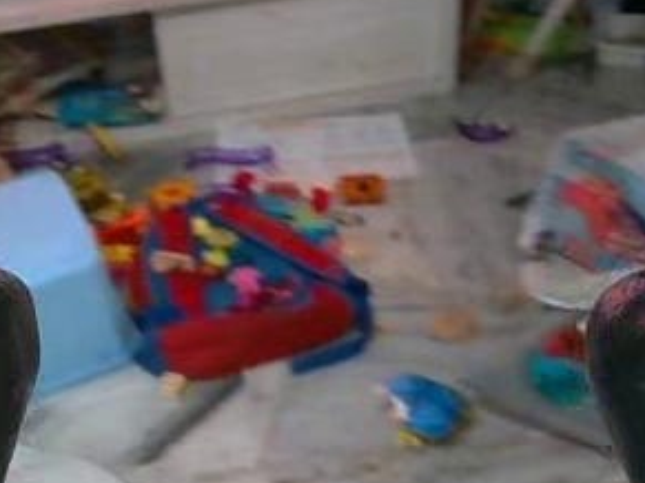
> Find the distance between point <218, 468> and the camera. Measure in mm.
Approximately 1070 millimeters
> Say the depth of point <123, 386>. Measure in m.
Approximately 1.190 meters
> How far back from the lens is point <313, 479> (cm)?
Approximately 105.0 centimeters
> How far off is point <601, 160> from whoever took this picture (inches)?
Approximately 46.0 inches
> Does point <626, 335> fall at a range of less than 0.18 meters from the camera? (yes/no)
Yes
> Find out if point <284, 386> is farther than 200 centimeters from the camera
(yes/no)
No
